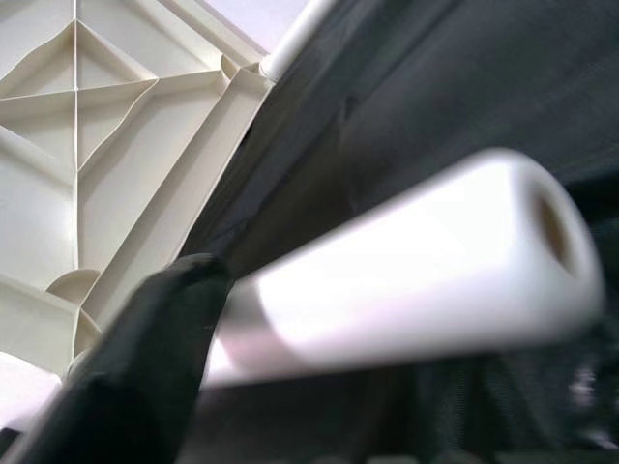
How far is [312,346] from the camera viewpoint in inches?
3.23

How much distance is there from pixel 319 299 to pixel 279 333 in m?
0.013

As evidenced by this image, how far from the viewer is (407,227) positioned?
0.071m

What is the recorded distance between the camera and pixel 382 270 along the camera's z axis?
70 mm

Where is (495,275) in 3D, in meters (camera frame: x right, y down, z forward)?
(0.028, 0.007, 0.058)

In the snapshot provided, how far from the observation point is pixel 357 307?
7.4 cm

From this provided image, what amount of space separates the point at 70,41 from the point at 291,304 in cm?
40.8

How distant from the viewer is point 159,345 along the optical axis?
6.4 centimetres

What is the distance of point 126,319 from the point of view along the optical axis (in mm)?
68

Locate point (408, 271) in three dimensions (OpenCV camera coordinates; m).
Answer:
(0.017, 0.008, 0.067)

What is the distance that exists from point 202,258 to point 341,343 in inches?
1.33

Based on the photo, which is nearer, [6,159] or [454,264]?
[454,264]

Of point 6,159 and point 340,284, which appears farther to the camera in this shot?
point 6,159

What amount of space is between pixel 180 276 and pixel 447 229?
5.0 cm

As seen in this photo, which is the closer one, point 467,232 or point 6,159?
point 467,232

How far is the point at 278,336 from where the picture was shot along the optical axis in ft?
0.279

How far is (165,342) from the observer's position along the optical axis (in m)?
0.066

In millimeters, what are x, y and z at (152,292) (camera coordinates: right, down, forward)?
(-29, 12, 72)

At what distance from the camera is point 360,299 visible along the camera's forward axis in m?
0.073

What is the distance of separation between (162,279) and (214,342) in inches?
0.82
